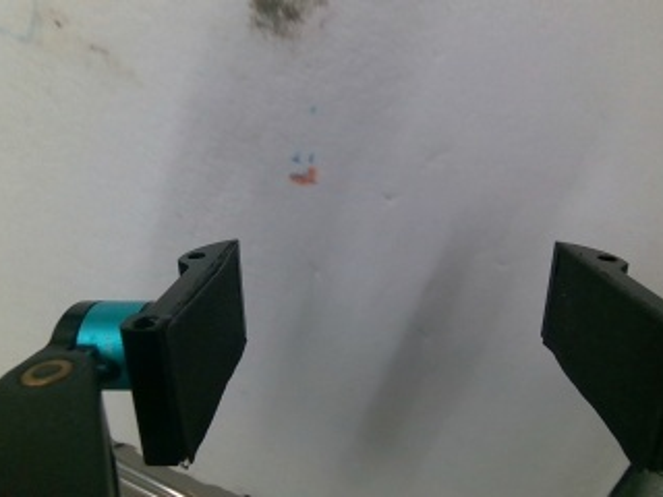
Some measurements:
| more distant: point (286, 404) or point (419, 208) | Point (286, 404) |
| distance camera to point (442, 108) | 13.7 centimetres |
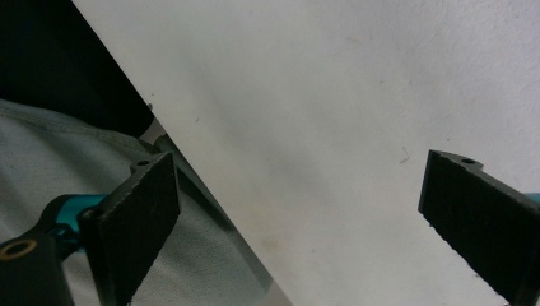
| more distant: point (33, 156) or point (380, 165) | Point (33, 156) |
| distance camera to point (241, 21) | 12.7 centimetres |
